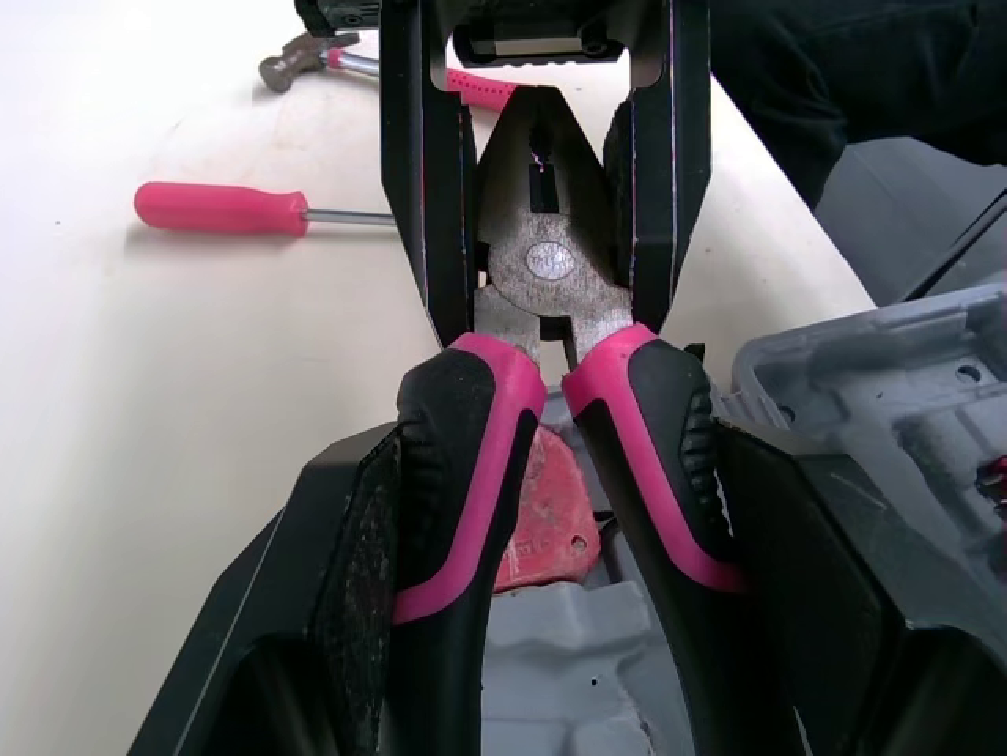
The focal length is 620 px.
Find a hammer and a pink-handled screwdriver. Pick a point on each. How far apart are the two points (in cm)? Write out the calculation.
Hammer: pixel (291, 63), depth ≈ 38.2 cm
Pink-handled screwdriver: pixel (219, 207), depth ≈ 30.3 cm
Gap in the image plane ≈ 11.3 cm
Depth gap = 38.2 - 30.3 = 7.9 cm
Total distance = √(gap in the image plane² + depth gap²) = √(11.3² + 7.9²) = 13.8 cm
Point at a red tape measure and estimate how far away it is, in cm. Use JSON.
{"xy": [542, 529], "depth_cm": 18.7}
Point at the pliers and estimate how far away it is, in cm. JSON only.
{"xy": [545, 259], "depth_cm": 10.7}
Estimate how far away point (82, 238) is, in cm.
31.8
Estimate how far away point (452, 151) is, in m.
0.105
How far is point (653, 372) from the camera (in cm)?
9.1
